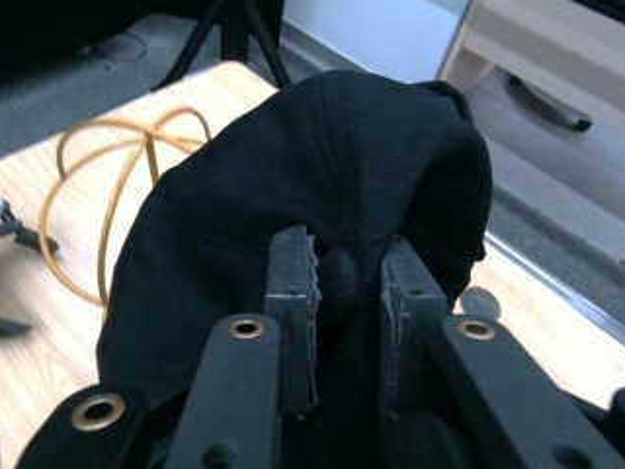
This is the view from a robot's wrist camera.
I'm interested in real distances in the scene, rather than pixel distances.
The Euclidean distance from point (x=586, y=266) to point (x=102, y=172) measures 1.4 metres.
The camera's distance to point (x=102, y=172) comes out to 0.5 metres.
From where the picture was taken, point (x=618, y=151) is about 1.7 metres away.
